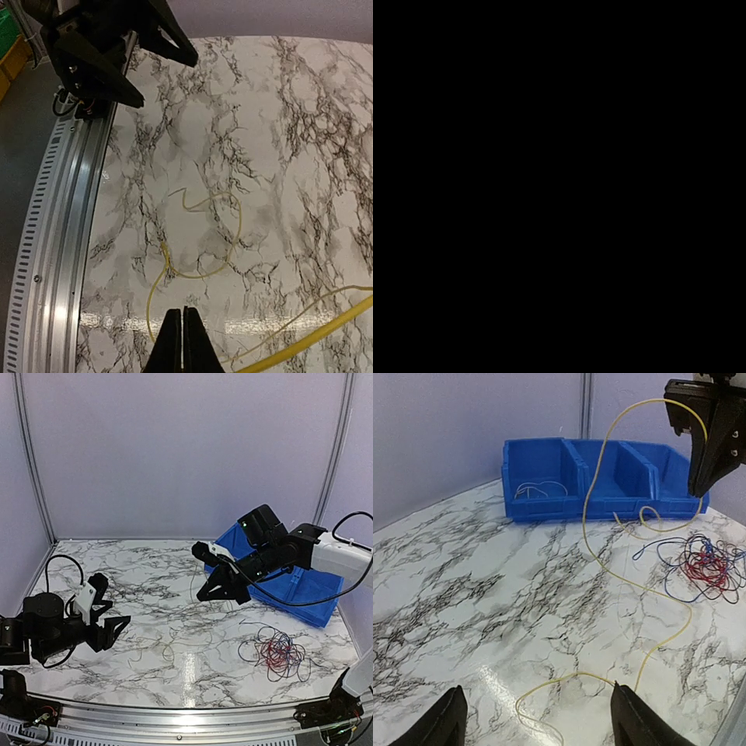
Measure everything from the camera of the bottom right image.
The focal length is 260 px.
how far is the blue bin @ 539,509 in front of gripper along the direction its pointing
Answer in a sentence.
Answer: The remaining forward travel before the fingers are even with the blue bin @ 539,509 is 43.0 cm.
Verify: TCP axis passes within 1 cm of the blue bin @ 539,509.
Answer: Nope
